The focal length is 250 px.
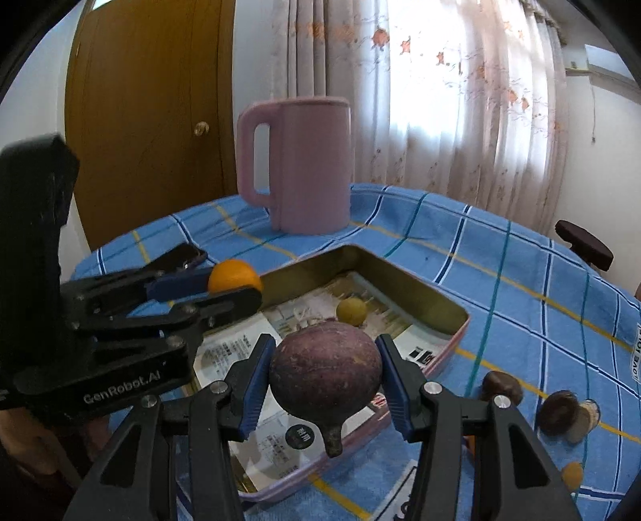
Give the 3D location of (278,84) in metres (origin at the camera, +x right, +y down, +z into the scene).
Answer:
(-0.159, -0.681, 0.670)

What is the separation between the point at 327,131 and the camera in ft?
1.004

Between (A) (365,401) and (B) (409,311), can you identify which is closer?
(A) (365,401)

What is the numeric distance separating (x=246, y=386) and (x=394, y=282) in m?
0.183

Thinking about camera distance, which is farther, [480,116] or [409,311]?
[480,116]

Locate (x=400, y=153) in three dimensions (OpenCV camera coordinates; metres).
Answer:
(0.354, -0.564, 0.996)

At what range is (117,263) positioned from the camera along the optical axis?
27.8 centimetres

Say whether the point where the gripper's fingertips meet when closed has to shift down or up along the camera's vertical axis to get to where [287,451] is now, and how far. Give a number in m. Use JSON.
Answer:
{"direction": "down", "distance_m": 0.075}

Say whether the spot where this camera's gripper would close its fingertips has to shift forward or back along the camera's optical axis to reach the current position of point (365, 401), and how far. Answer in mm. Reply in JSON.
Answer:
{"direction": "back", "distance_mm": 42}

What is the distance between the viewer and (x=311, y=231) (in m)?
0.379

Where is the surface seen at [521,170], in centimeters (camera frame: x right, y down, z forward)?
(140.1, -74.6, 119.5)

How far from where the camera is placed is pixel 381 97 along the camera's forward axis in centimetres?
79.5

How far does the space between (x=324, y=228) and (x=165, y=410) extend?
1.129ft

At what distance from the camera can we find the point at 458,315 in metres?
0.174

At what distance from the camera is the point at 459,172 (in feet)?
3.636

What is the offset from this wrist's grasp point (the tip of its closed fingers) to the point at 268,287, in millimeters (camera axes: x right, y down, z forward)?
(-51, -26, 91)

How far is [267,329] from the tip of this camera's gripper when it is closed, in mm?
100

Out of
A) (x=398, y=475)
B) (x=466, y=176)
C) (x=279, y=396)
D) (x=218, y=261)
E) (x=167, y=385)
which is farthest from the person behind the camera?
(x=466, y=176)

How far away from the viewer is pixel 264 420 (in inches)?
5.68

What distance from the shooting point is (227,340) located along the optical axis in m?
0.201

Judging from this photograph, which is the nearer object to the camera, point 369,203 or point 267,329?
point 267,329

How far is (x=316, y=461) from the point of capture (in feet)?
0.290

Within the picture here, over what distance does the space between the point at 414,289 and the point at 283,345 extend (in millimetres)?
150

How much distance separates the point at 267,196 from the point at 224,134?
0.724 m

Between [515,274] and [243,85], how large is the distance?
104.1cm

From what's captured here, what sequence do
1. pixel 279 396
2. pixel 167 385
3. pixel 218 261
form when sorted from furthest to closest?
pixel 218 261, pixel 279 396, pixel 167 385

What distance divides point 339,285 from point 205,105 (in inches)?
37.68
